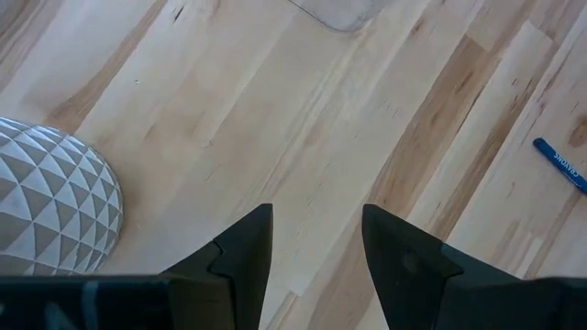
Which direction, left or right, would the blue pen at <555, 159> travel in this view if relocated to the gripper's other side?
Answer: Left
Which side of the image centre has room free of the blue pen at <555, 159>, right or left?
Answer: Left
